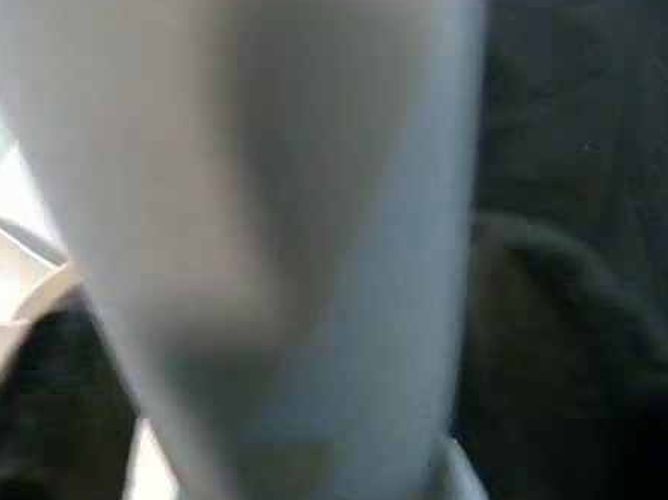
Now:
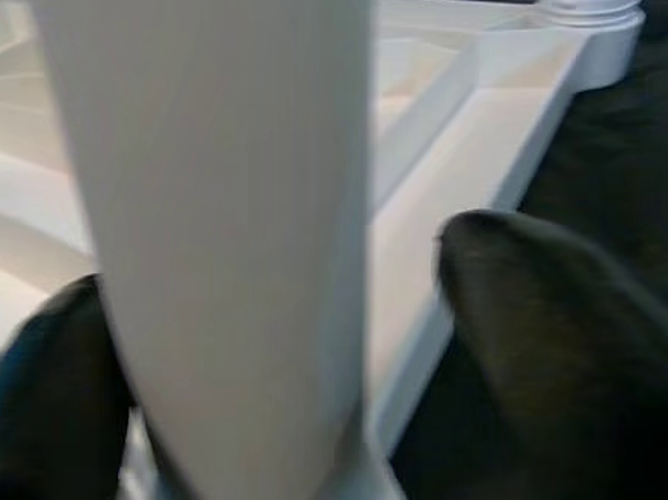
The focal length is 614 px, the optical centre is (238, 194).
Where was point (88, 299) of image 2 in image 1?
on the gripper
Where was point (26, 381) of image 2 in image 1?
on the gripper
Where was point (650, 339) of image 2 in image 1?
on the gripper
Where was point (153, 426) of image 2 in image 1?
moved
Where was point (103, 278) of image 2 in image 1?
on the gripper
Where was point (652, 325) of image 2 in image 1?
on the gripper
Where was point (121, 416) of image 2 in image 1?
on the gripper
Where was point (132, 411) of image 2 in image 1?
on the gripper
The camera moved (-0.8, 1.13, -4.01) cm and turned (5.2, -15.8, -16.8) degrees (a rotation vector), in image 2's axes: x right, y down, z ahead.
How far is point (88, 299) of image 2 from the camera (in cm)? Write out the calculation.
In image 1: it moves with the camera, so can't triangulate
Depth ≈ 7.5 cm
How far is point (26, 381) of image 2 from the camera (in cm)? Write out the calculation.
In image 1: it moves with the camera, so can't triangulate
Depth ≈ 6.5 cm
